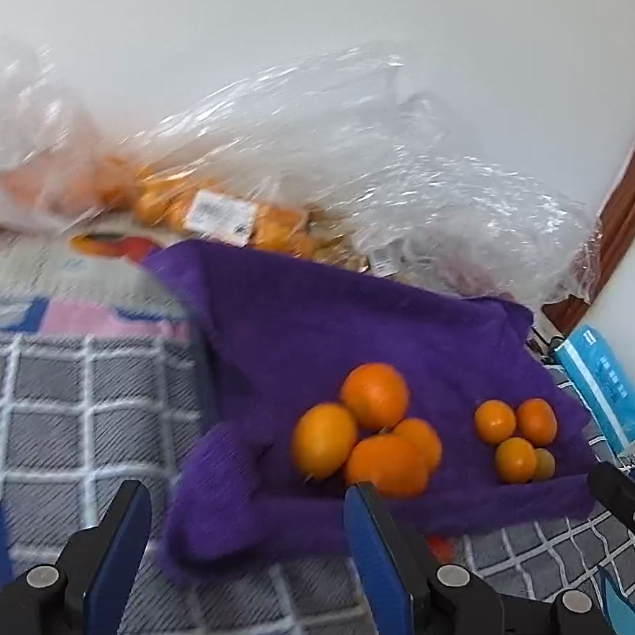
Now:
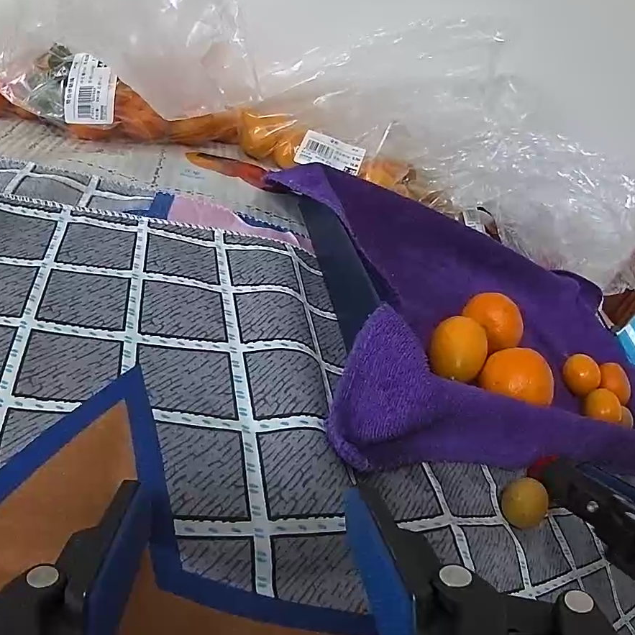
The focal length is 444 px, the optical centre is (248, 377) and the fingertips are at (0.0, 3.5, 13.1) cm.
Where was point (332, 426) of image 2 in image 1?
[164, 551]
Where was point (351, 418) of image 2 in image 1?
[182, 544]
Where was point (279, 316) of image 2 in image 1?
[130, 435]
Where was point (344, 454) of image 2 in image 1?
[176, 575]
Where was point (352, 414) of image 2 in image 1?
[183, 540]
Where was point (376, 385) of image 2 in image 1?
[204, 511]
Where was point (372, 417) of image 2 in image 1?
[201, 542]
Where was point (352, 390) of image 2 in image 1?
[180, 519]
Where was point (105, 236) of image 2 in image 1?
out of view
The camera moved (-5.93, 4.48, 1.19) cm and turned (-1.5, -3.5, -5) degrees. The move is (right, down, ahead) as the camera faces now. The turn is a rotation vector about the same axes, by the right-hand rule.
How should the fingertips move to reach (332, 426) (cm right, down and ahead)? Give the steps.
In image 1: (164, 551)
Lens distortion: significant, but it mostly cancels in the depth
With the camera's turn undone = (164, 551) rotated by (1.5, 3.5, 5) degrees = (178, 529)
Parallax in x = 178 - 332 = -154 px
Pixels from centre = 178 - 248 = -70 px
Depth = (focal length * move right - pixels from centre * move ahead) / parallax = (444 * (-5.93) - (-70) * 1.19) / (-154) = (-2632.92 - (-83.3)) / (-154) = -2549.62 / (-154) = 16.6 cm
Right of the camera = (x - centre x) * depth / focal length = (332 - 248) * 16.6 / 444 = 3.1 cm
Down from the camera = (y - centre y) * depth / focal length = (426 - 377) * 16.6 / 444 = 1.8 cm
From the fingertips = (right, down, depth) - fingertips = (3.1, 1.8, 16.6) - (0.0, 3.5, 13.1) = (3.1, -1.7, 3.5) cm
Would the fingertips close on that exact spot? no
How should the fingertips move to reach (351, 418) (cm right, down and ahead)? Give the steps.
In image 1: (182, 544)
Lens distortion: small
With the camera's turn undone = (182, 544) rotated by (1.5, 3.5, 5) degrees = (196, 525)
Parallax in x = 196 - 351 = -155 px
Pixels from centre = 196 - 248 = -52 px
Depth = (focal length * move right - pixels from centre * move ahead) / parallax = (444 * (-5.93) - (-52) * 1.19) / (-155) = (-2632.92 - (-61.88)) / (-155) = -2571.04 / (-155) = 16.6 cm
Right of the camera = (x - centre x) * depth / focal length = (351 - 248) * 16.6 / 444 = 3.9 cm
Down from the camera = (y - centre y) * depth / focal length = (418 - 377) * 16.6 / 444 = 1.5 cm
From the fingertips = (right, down, depth) - fingertips = (3.9, 1.5, 16.6) - (0.0, 3.5, 13.1) = (3.9, -2.0, 3.5) cm
Would the fingertips close on that exact spot? no
